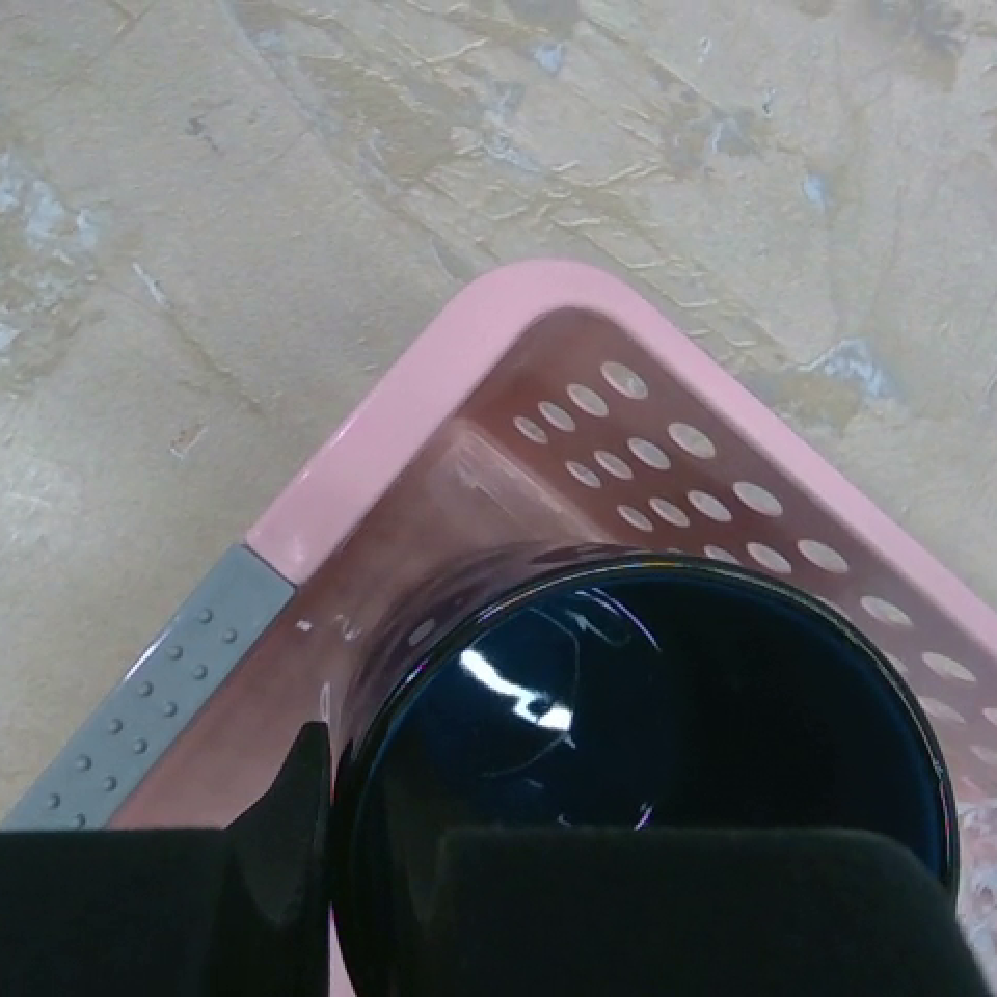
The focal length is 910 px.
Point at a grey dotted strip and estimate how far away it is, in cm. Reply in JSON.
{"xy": [117, 746], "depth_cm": 12.2}
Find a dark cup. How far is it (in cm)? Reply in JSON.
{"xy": [607, 686], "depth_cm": 17.9}
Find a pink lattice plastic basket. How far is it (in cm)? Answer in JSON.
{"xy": [551, 426], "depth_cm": 18.4}
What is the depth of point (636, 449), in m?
0.17
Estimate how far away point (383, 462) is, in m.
0.13
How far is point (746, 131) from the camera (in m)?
0.23
